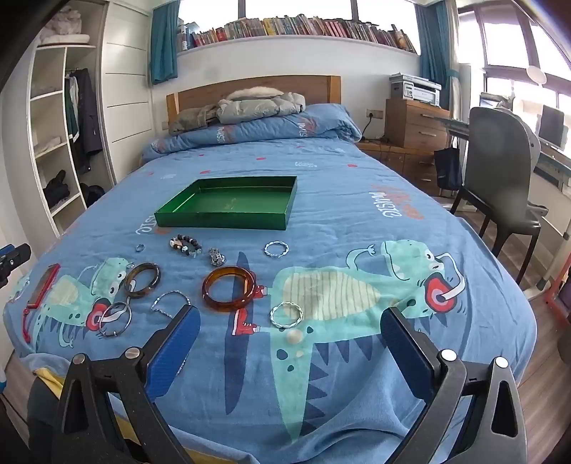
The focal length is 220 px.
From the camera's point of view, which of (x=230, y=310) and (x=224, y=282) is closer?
(x=230, y=310)

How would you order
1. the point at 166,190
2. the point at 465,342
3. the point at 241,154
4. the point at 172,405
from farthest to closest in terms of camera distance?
the point at 241,154
the point at 166,190
the point at 465,342
the point at 172,405

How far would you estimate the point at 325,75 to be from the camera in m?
1.46

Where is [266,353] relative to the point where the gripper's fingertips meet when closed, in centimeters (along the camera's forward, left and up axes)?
(9.0, 2.7, -8.4)

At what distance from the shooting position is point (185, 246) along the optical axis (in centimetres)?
36.7

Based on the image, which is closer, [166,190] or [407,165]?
[166,190]

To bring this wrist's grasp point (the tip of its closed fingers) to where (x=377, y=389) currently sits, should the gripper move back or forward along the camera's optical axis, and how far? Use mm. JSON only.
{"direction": "forward", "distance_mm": 30}

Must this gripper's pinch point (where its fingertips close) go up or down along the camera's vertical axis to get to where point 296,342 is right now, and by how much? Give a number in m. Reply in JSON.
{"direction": "down", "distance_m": 0.074}

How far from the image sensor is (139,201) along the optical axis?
59.1 centimetres

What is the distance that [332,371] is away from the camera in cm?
20.1

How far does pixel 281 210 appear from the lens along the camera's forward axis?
46.6cm

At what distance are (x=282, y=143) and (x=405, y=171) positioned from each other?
1.10 meters

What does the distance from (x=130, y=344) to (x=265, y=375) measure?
190mm

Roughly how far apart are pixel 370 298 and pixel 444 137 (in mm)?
1971

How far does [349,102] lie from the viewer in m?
1.64

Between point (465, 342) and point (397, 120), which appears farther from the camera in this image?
point (397, 120)

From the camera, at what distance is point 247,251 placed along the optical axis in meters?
0.36

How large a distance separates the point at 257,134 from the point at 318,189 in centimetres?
96.9

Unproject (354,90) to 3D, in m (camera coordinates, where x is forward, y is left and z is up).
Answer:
(1.567, -0.573, 1.379)

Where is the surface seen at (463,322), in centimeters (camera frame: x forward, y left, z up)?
(21.3, -23.1, -10.5)

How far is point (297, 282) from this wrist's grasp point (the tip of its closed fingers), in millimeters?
173

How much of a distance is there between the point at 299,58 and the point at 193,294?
201.4 cm

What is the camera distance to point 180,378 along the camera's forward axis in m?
0.19

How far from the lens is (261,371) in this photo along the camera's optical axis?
20.3cm

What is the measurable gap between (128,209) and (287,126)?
1116 mm

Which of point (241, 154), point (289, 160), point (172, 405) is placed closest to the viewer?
point (172, 405)

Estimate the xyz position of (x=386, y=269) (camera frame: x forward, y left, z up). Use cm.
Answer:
(30.9, -14.4, -3.9)
